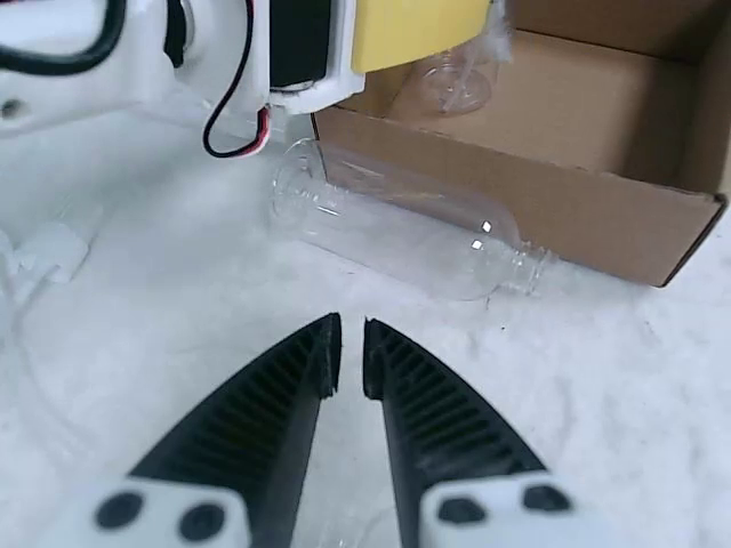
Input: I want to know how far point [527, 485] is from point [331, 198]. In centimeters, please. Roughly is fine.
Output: 18cm
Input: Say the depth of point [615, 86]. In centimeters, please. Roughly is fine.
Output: 28cm
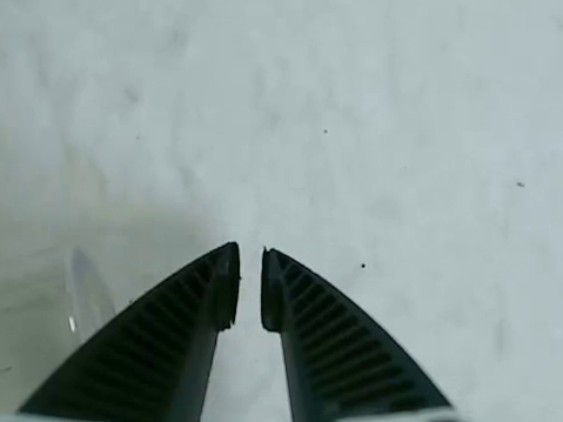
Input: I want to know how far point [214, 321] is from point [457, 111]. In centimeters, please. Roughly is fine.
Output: 10cm
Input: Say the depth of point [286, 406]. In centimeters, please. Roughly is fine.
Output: 15cm
